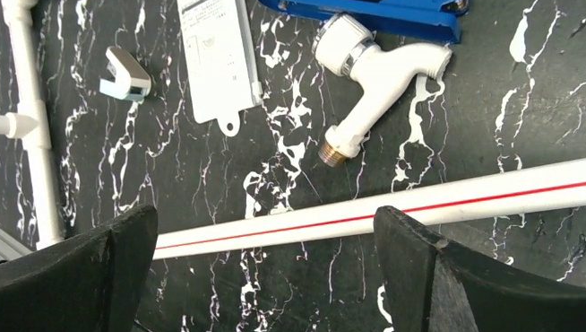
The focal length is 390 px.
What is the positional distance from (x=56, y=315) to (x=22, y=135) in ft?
1.777

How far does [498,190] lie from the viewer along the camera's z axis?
231 mm

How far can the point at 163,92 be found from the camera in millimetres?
409

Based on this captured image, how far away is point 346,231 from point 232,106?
0.155m

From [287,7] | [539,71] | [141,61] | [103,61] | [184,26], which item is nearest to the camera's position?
[539,71]

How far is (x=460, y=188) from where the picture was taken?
0.804ft

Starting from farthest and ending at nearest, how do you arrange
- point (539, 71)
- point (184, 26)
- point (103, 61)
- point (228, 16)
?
point (103, 61) → point (184, 26) → point (228, 16) → point (539, 71)

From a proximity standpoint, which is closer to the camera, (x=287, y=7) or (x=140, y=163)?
(x=287, y=7)

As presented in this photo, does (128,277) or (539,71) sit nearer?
(128,277)

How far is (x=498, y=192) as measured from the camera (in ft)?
0.756

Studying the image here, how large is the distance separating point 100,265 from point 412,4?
0.228 metres

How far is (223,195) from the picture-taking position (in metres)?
0.369

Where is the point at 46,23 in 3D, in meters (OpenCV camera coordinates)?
(-0.349, -0.201, 0.537)

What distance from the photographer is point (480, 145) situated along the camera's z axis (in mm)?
249

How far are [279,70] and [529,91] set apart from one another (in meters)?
0.184

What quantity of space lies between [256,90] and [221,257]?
0.532 feet

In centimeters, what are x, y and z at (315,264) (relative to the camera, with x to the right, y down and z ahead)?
(1.8, 8.0, 31.8)

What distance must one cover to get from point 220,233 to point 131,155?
0.557 feet

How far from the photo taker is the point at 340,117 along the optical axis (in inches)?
11.83

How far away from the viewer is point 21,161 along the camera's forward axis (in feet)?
1.962

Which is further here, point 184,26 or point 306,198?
point 184,26

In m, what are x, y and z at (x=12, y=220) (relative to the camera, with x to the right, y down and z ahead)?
(-0.465, 0.090, 0.628)

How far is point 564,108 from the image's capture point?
0.225 meters
